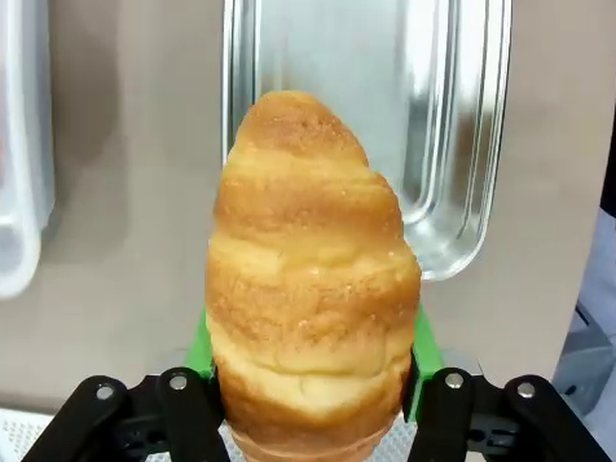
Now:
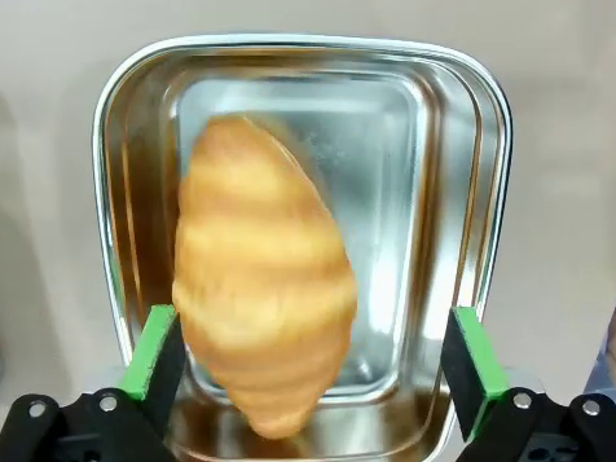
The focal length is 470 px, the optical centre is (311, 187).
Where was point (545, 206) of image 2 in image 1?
[539, 55]
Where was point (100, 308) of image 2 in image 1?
[179, 131]
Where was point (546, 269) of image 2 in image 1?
[545, 111]
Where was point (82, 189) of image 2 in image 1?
[179, 21]
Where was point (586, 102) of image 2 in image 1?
out of view
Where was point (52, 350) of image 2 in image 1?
[123, 182]
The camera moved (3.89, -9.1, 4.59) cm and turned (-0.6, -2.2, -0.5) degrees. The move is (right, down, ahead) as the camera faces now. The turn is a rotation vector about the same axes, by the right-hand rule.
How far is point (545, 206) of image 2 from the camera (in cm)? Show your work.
In image 1: (539, 55)
Lens distortion: too large to triangulate
Estimated depth ≈ 20.4 cm
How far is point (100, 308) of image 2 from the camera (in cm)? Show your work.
In image 1: (179, 131)
Lens distortion: too large to triangulate
Estimated depth ≈ 20.3 cm
